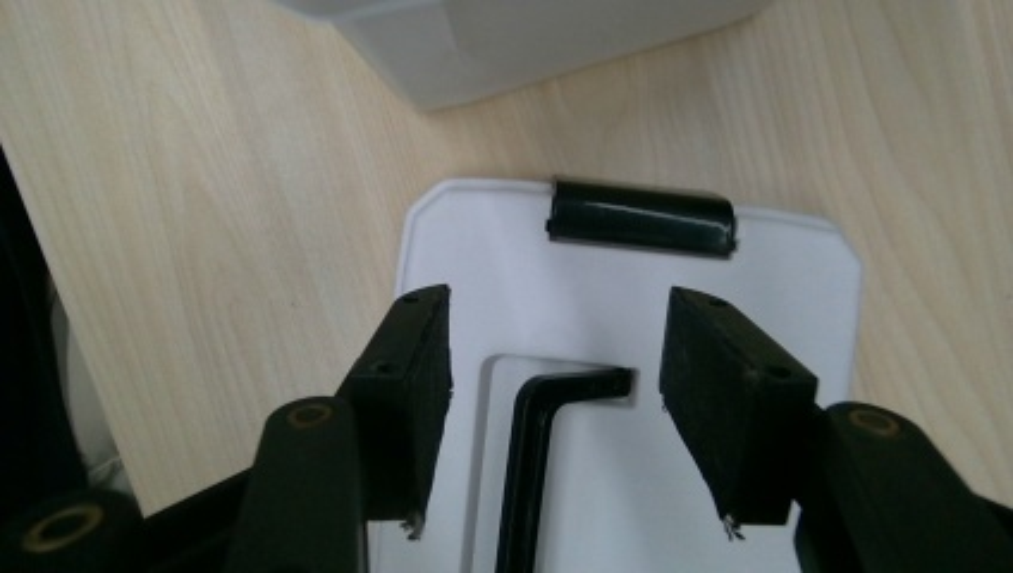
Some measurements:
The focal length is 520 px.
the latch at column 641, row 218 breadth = 2.1 cm
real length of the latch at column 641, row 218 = 6.9 cm
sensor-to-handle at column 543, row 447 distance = 18.9 cm
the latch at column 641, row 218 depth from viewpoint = 18.9 cm
